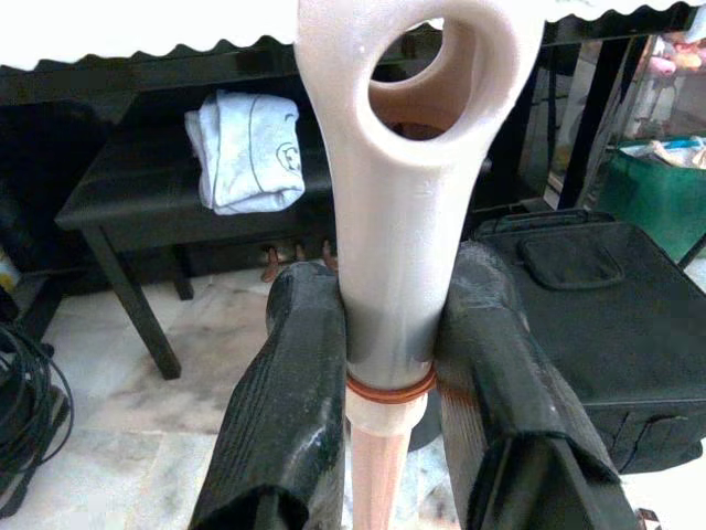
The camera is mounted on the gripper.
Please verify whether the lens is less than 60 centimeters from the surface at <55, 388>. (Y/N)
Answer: N
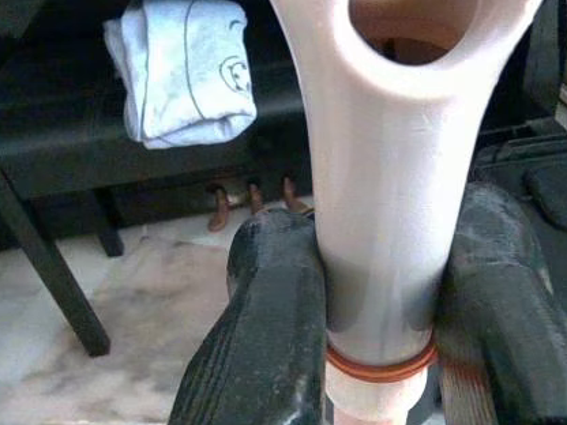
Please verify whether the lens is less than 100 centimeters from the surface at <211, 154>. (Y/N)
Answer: Y
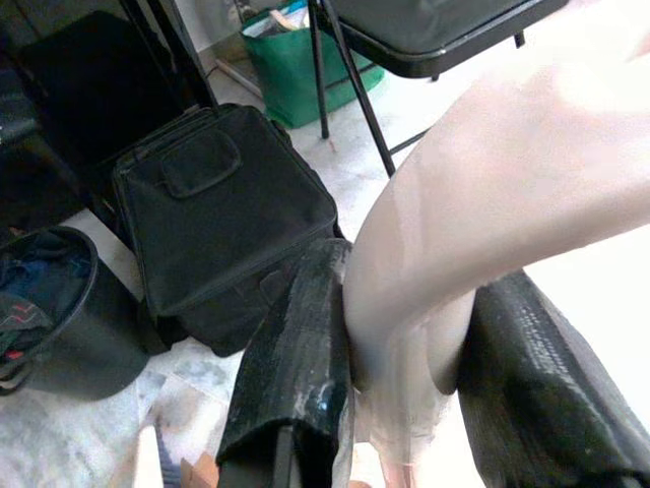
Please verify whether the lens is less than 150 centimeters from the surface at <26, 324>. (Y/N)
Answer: Y
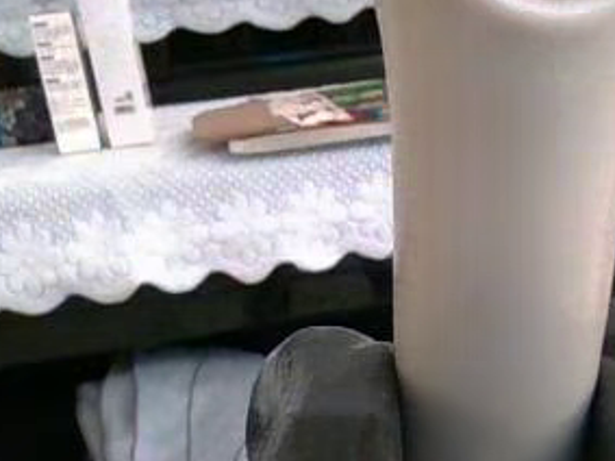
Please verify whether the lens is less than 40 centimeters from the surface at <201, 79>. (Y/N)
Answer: N
